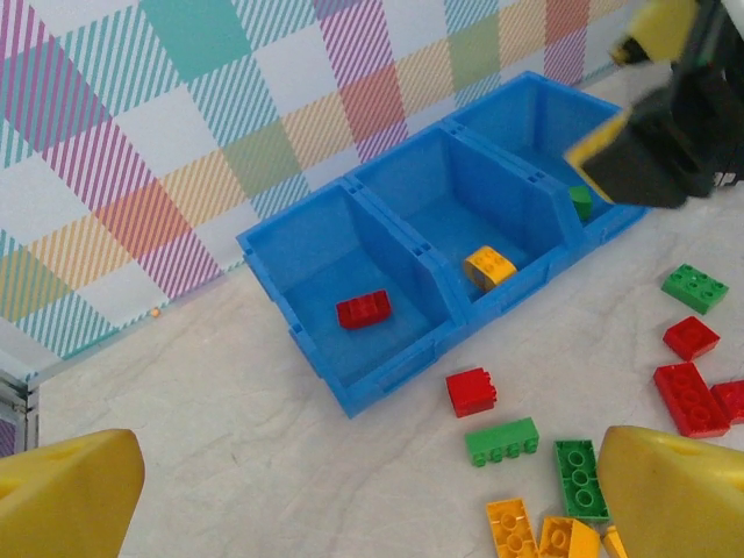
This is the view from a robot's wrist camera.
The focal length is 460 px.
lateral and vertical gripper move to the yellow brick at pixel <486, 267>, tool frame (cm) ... right: 13.7, down: 14.1
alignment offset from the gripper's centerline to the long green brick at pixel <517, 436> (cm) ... right: 13.6, down: 23.1
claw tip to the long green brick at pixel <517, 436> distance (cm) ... 35.7
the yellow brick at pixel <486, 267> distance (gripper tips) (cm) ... 44.8
